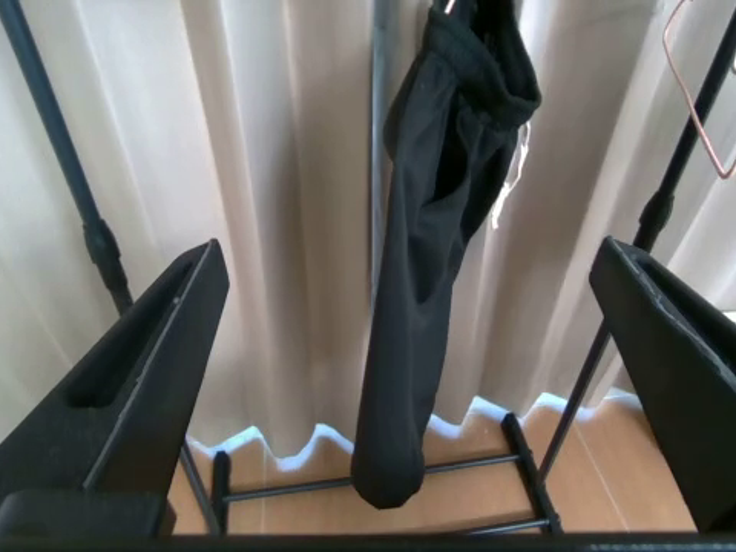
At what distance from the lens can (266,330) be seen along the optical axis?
0.996 m

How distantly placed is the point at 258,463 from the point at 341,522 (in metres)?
0.261

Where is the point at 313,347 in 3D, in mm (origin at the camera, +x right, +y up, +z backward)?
(-121, -159, -1132)

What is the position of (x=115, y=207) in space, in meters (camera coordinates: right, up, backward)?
(-0.414, 0.113, -0.833)

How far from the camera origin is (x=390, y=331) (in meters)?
0.468

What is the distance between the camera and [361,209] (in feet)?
2.822

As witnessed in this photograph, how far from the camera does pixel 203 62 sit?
70.3 cm

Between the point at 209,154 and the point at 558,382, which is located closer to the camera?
the point at 209,154

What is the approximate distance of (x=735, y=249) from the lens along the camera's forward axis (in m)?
1.053

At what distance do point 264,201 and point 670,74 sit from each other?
0.727 meters

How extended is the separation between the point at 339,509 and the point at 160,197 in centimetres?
83.3

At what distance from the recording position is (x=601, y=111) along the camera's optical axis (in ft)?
2.663

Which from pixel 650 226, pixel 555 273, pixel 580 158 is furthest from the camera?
pixel 555 273

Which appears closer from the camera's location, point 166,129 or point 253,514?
point 166,129

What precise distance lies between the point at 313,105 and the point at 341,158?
9.3 cm

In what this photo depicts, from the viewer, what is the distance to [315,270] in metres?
0.979

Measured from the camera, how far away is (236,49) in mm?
679

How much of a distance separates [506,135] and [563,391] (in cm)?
108.4

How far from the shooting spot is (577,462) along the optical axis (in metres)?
1.294

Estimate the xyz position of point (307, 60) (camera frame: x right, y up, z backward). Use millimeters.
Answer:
(-86, 309, -721)

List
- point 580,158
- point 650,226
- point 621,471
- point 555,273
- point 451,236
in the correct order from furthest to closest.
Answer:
point 621,471
point 555,273
point 580,158
point 650,226
point 451,236

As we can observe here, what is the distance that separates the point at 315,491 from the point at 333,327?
45.8 centimetres
